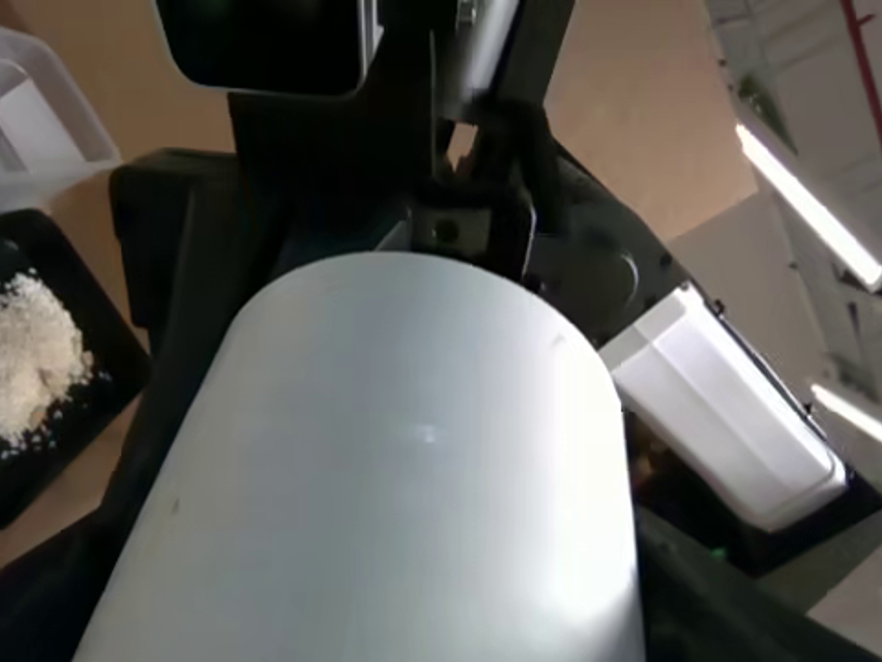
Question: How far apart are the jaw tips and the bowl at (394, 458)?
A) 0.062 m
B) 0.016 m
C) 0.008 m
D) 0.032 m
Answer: D

